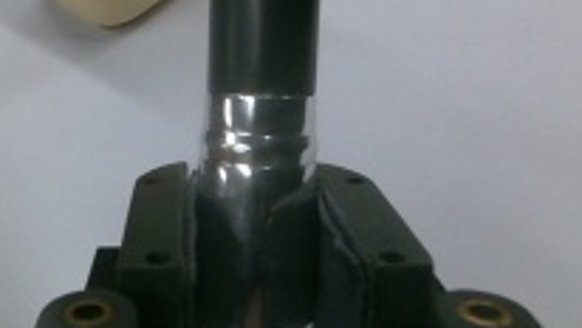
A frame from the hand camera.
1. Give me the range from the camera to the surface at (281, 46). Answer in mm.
74 mm
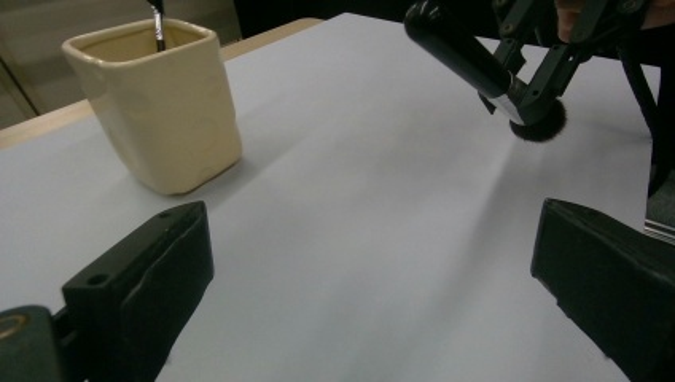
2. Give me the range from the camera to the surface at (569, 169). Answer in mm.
297 mm
